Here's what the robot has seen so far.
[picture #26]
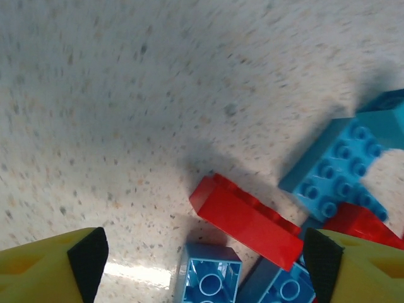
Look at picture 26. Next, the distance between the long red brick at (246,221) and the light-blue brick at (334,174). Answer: Estimated: 6.4 centimetres.
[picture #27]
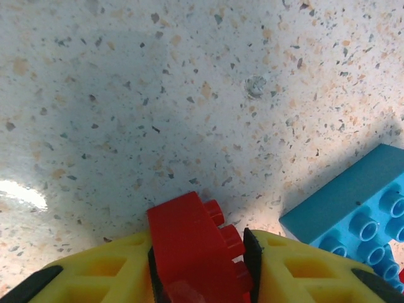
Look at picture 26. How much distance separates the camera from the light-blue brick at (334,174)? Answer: Estimated at 14.8 centimetres.
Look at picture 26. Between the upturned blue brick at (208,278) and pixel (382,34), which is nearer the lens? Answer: It's the upturned blue brick at (208,278).
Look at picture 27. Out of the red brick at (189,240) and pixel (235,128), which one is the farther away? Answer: That's pixel (235,128).
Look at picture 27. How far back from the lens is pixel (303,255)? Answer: The depth is 6.9 centimetres.
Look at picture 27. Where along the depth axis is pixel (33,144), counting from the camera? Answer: It's roughly 7.1 centimetres from the lens.
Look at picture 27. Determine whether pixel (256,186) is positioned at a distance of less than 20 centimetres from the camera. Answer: yes
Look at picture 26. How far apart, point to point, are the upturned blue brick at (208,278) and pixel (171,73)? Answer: The distance is about 12.2 centimetres.
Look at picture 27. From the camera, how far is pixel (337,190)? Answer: About 10.8 centimetres from the camera.
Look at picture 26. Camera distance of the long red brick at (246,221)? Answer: Approximately 13.0 centimetres.
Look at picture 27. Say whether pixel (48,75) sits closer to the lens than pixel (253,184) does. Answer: yes
